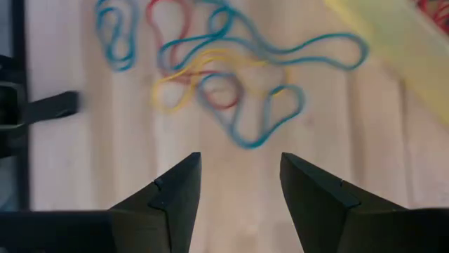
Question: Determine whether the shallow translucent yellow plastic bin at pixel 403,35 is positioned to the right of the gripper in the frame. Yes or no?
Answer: Yes

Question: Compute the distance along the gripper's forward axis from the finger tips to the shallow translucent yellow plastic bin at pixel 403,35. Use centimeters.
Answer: 7.7 cm

